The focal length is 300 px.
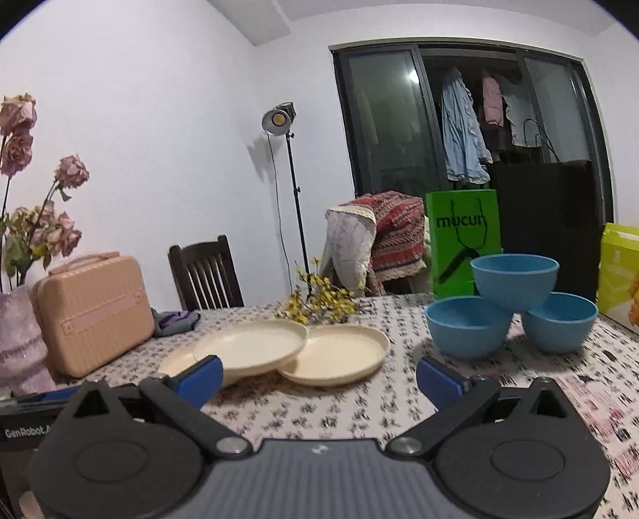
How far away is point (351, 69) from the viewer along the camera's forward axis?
1.919 metres

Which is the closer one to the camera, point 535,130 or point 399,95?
point 399,95

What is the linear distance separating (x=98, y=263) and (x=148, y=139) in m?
0.666

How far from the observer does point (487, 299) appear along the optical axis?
418 millimetres

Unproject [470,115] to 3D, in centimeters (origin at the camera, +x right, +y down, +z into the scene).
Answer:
(142.8, -164.8, 221.8)

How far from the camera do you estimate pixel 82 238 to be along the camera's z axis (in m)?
0.665

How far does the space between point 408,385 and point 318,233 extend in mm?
1806

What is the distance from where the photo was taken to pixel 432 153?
1979mm

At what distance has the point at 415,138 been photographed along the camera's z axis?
200.2cm

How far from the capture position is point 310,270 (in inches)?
83.06

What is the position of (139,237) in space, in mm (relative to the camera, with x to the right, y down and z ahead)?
(-652, -182, 912)

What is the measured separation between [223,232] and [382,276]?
0.841m

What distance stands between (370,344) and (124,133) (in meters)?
1.090

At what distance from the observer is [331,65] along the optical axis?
6.047 ft

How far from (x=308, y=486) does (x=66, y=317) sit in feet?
2.292

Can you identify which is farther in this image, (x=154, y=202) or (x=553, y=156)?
(x=553, y=156)

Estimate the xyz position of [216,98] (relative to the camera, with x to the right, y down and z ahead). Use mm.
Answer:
(-617, -1121, 1409)

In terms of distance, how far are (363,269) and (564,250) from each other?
754mm

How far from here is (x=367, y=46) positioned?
70.50 inches

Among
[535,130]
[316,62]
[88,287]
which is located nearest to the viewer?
[88,287]

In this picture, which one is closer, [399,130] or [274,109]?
[274,109]

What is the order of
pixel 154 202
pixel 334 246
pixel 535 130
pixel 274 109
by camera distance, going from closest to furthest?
pixel 154 202 → pixel 334 246 → pixel 274 109 → pixel 535 130

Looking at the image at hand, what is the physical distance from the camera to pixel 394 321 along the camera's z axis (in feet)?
2.147
